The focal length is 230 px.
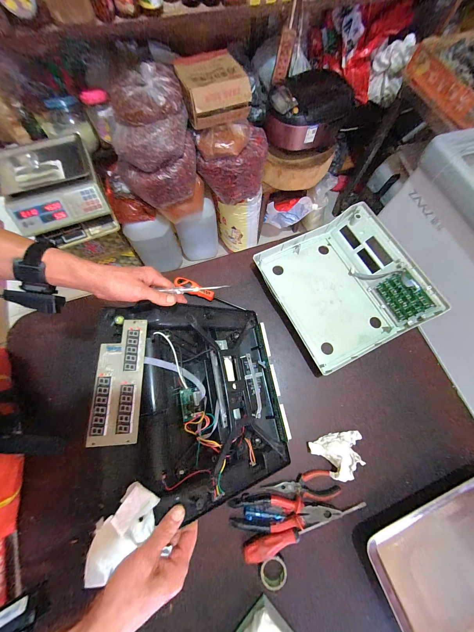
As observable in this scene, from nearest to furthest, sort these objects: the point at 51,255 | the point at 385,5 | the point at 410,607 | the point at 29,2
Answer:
1. the point at 51,255
2. the point at 410,607
3. the point at 29,2
4. the point at 385,5

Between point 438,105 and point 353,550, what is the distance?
4.952 feet

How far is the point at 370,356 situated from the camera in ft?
1.815

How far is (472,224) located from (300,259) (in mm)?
742

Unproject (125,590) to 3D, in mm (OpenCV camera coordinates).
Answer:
(-122, 301, 250)

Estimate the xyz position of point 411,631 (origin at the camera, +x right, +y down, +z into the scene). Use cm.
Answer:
(28.0, 50.7, 36.7)

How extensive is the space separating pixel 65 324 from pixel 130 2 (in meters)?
0.952

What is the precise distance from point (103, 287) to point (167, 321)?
116 millimetres

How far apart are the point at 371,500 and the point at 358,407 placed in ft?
0.571

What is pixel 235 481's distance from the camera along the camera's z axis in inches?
15.16

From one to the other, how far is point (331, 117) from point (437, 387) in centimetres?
109.4

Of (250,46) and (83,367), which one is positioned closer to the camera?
(83,367)

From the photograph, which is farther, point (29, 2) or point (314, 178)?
point (314, 178)

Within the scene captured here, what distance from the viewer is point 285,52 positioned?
36.11 inches

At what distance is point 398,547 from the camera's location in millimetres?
418

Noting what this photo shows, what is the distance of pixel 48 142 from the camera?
908 millimetres

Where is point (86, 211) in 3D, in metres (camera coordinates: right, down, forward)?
(-0.592, -0.409, 0.897)

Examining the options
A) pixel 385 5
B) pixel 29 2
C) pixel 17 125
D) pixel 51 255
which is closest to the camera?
pixel 51 255

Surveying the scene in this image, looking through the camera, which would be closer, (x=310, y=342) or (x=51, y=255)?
(x=51, y=255)

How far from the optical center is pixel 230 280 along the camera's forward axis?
1.999ft

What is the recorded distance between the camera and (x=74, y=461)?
0.486 metres

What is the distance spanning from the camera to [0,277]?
0.333 metres

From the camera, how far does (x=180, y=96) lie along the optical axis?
30.57 inches
